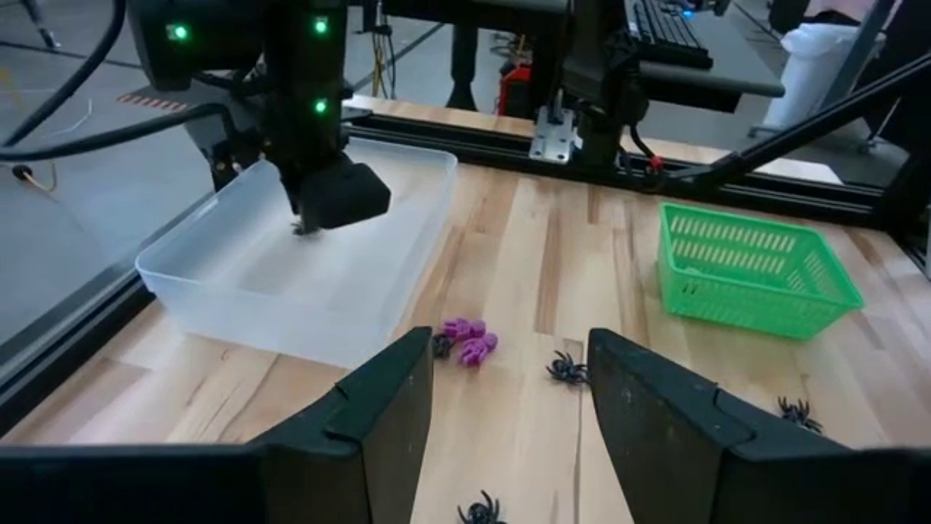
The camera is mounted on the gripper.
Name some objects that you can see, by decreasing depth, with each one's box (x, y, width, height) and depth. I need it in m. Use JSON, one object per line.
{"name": "white trash can", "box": [764, 23, 94, 105], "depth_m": 2.670}
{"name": "black keyboard", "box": [627, 0, 86, 70], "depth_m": 0.902}
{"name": "green plastic basket", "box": [659, 204, 204, 135], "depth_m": 0.471}
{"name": "clear plastic bin", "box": [135, 140, 322, 228], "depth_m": 0.422}
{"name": "purple plastic toy", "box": [442, 317, 31, 25], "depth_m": 0.376}
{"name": "black plastic spider", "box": [546, 351, 43, 35], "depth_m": 0.361}
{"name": "purple plastic toy", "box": [460, 333, 38, 34], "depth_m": 0.360}

